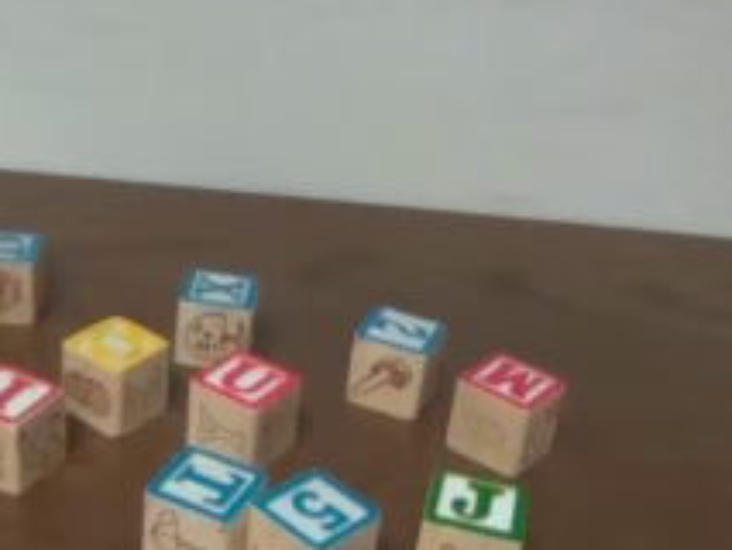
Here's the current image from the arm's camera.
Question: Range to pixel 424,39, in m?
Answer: 0.594 metres

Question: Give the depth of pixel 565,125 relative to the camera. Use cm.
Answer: 61.6 centimetres

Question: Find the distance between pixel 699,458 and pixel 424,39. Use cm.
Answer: 26.0 centimetres

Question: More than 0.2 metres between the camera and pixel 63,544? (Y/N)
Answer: Y

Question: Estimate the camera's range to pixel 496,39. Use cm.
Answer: 59.5 centimetres

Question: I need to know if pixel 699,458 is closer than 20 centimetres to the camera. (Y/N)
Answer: N

